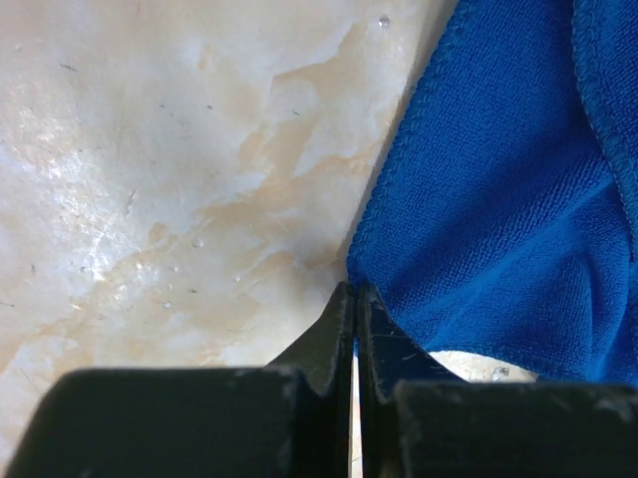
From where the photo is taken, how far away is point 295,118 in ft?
0.41

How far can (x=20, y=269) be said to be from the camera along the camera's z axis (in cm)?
13.2

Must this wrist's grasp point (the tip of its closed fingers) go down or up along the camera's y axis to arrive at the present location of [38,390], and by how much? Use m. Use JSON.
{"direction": "down", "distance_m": 0.032}

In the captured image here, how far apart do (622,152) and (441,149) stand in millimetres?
58

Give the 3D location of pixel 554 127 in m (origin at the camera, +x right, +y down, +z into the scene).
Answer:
(0.076, -0.036, 0.132)

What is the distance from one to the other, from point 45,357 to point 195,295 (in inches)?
2.07

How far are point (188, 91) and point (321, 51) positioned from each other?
3.7 cm

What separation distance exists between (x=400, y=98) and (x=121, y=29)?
74 mm

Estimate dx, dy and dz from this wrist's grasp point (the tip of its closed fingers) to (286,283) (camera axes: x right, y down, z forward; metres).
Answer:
(-0.024, -0.004, -0.001)

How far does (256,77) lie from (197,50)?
1.6 centimetres

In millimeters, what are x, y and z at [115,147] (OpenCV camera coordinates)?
(-55, -25, 121)

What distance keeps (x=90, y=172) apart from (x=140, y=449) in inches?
4.29

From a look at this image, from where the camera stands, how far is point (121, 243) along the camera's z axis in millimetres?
133

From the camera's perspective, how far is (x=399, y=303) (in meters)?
0.15

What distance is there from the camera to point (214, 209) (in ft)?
0.43

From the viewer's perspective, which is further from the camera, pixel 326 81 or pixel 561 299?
pixel 561 299

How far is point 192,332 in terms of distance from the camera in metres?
0.15

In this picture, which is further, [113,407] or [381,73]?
[381,73]

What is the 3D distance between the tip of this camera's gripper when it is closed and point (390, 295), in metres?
0.01

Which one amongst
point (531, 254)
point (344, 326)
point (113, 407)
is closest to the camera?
point (113, 407)

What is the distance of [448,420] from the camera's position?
31 mm

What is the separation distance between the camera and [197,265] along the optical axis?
0.14m

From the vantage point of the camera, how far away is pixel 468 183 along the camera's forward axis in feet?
0.45

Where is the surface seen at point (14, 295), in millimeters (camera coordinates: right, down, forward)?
(-90, 17, 136)

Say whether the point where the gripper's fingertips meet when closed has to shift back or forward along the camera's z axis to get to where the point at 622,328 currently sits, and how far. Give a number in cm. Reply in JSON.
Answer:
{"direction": "forward", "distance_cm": 2.4}

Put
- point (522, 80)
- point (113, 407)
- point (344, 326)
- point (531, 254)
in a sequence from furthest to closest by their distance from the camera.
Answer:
point (531, 254), point (522, 80), point (344, 326), point (113, 407)

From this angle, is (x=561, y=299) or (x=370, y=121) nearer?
(x=370, y=121)
